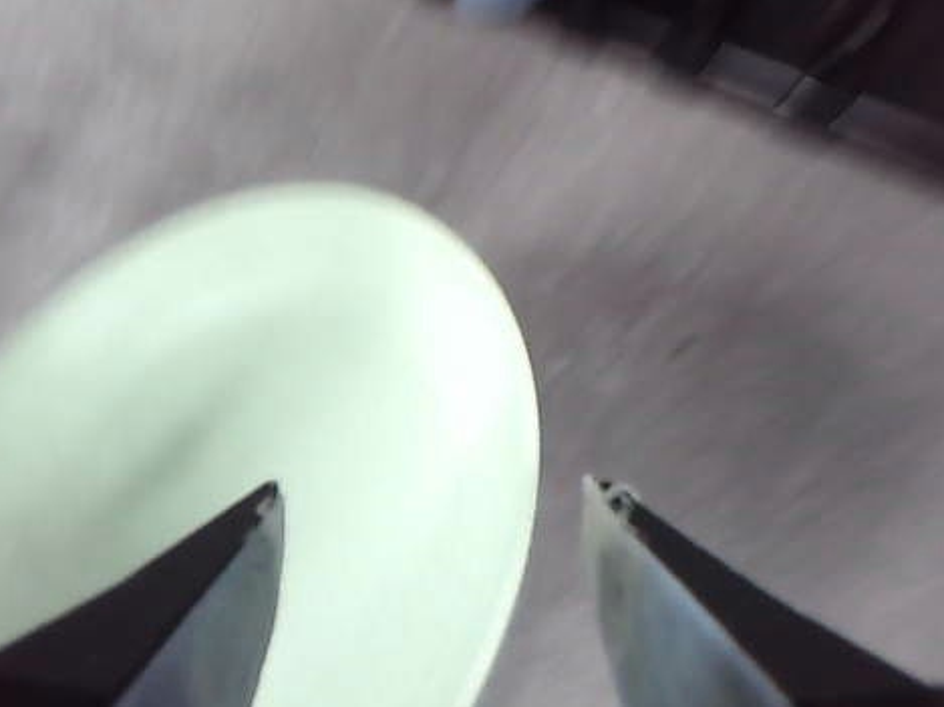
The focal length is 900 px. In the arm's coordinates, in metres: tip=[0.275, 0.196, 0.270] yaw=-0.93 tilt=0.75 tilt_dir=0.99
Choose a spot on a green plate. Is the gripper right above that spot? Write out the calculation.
Green plate: at (306, 337)
Going straight down, the gripper lands at: (632, 590)
Error right in the image ≈ -0.096 m
Error up in the image ≈ 0.079 m
Image right, in the arm's axes = (cos(yaw), sin(yaw)) = (cos(-0.93), sin(-0.93)) = (0.598, -0.802)
Image up, in the arm's axes = (-sin(yaw), cos(yaw)) = (0.802, 0.598)
Move = error right × image right + error up × image up = -0.096 × (0.598, -0.802) + 0.079 × (0.802, 0.598) = (0.006, 0.124) m
Target = tip + move = (0.275, 0.196) + (0.006, 0.124) = (0.281, 0.320) m
Distance to move = √(0.006² + 0.124²) = 0.124 m
Lined up (within 0.02 m)? 0.124 ≥ 0.02, so no
